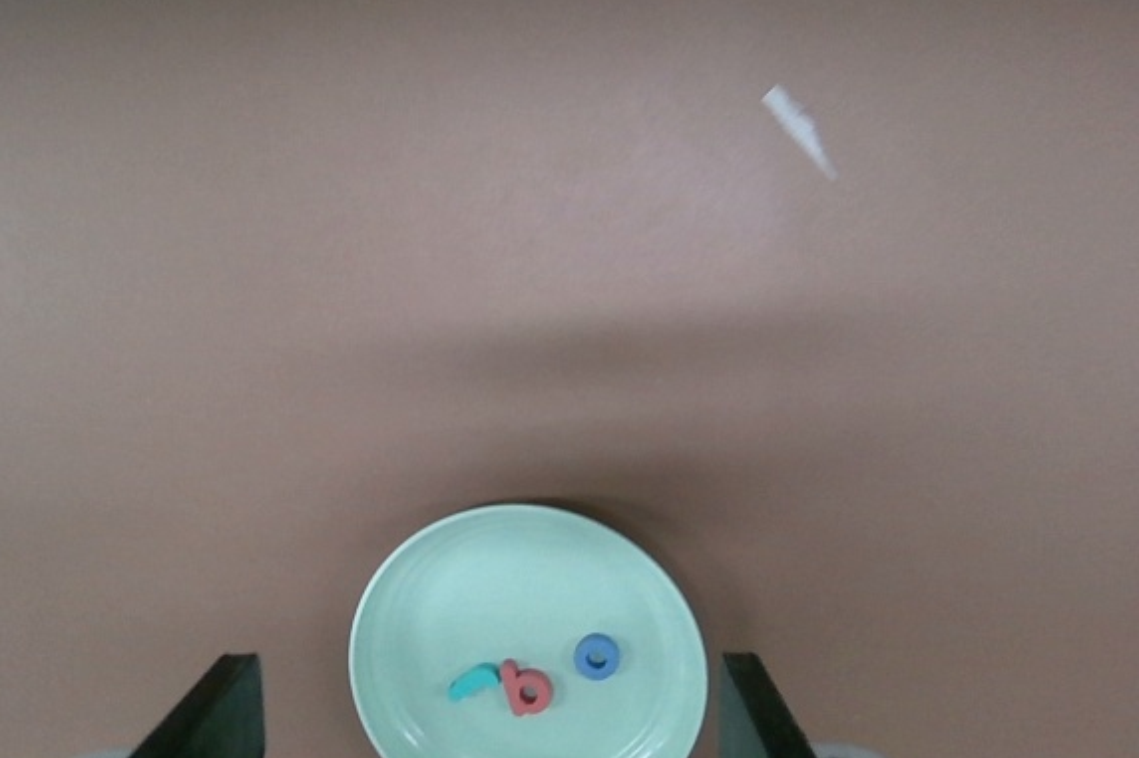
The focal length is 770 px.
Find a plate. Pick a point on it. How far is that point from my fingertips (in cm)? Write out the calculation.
Where the fingertips would meet: at (493, 670), depth ~ 16.4 cm
Plate: at (498, 583), depth ~ 43.6 cm
Forward = object depth - fingertip depth = 43.6 - 16.4 = 27.2 cm
Right of the fingertips ~ -1.4 cm
Down from the fingertips ~ 5.4 cm
Distance = sqrt(forward**2 + right**2 + down**2) = sqrt(27.2**2 + (-1.4)**2 + 5.4**2) = 27.8 cm
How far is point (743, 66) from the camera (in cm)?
38.2
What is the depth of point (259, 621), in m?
0.465
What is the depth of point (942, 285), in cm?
38.6
